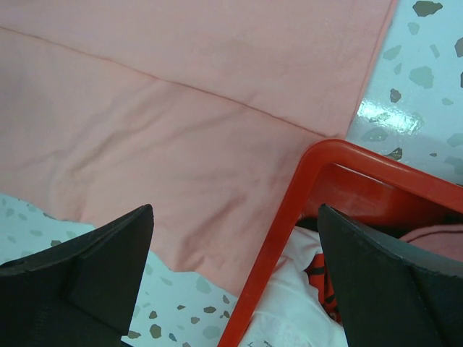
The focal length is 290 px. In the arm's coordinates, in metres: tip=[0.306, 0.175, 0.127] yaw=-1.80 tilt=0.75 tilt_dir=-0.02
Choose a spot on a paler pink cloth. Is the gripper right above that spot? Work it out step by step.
Paler pink cloth: pixel (185, 108)
Going straight down, the gripper lands at: (259, 179)
Offset right in the picture: about -0.067 m
Offset up in the picture: about 0.064 m
Picture right, in the arm's axes = (cos(yaw), sin(yaw)) = (cos(-1.80), sin(-1.80)) = (-0.227, -0.974)
Picture up, in the arm's axes = (-sin(yaw), cos(yaw)) = (0.974, -0.227)
Move = offset right * picture right + offset up * picture up = -0.067 * (-0.227, -0.974) + 0.064 * (0.974, -0.227) = (0.078, 0.051) m
Target = tip + move = (0.306, 0.175) + (0.078, 0.051) = (0.384, 0.226) m
Length of the move = sqrt(0.078^2 + 0.051^2) = 0.093 m
Lined up (within 0.02 m)? 0.093 >= 0.02, so no
